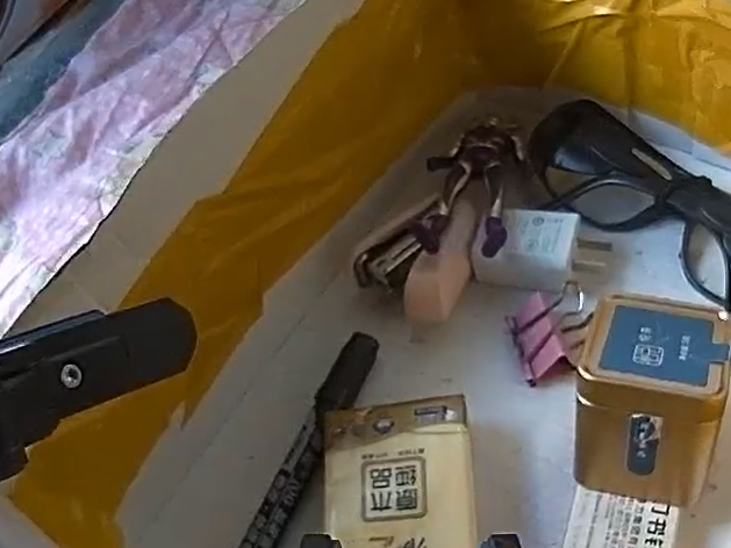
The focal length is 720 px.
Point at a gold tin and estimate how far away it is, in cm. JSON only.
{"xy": [658, 359], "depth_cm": 21.2}
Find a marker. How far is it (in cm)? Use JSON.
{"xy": [355, 359], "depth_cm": 29.8}
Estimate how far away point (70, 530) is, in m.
0.241
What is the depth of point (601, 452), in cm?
22.6
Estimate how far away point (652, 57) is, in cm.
28.5
